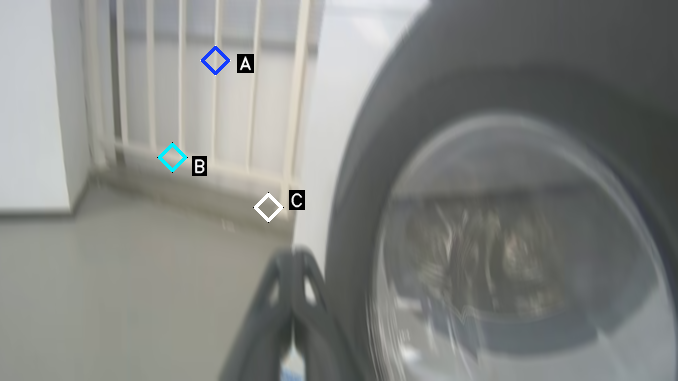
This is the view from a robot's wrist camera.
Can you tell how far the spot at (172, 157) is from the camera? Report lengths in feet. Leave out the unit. 4.8
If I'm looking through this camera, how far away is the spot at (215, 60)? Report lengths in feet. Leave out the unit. 4.3
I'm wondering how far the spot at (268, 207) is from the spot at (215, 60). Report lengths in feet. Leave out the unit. 2.1
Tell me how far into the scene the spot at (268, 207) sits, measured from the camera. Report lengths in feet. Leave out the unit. 4.6
